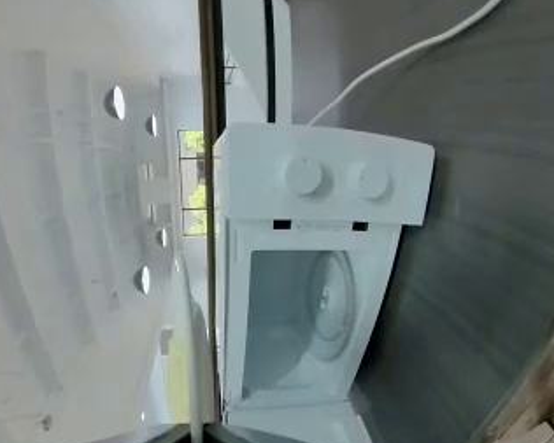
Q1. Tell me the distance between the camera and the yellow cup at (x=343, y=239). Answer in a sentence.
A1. I don't see the yellow cup anywhere in the frame.

Q2. Depth estimate for the empty microwave at (x=319, y=219), please. Tell me briefly.
A2. Estimated at 0.325 m.

Q3. Say the depth of the spot at pixel (x=56, y=331). Tell me briefly.
A3. 3.231 m or so.

Q4. Compare the spot at pixel (x=316, y=174) with the spot at pixel (x=227, y=361): which one is closer to the camera? Tell me briefly.
A4. That would be the spot at pixel (x=316, y=174).

